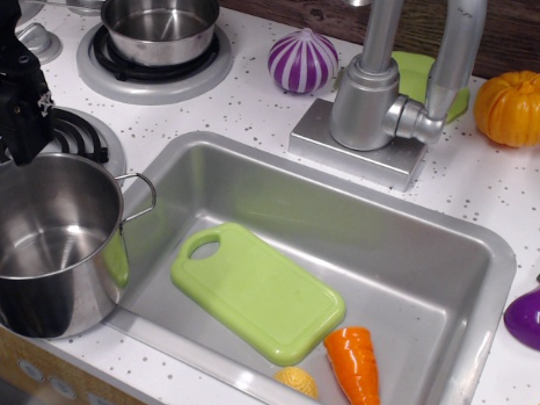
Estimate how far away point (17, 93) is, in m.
0.342
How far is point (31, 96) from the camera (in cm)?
34.3
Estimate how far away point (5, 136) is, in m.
0.362
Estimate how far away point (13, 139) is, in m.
0.360
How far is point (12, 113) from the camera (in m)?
0.344
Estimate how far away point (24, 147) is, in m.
0.365
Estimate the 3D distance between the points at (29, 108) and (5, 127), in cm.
1.7
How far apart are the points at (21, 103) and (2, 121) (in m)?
0.014
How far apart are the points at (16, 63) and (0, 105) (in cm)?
2.2
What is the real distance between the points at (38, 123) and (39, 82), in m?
0.031
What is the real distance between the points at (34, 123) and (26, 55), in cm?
4.8
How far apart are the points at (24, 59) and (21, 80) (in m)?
0.012
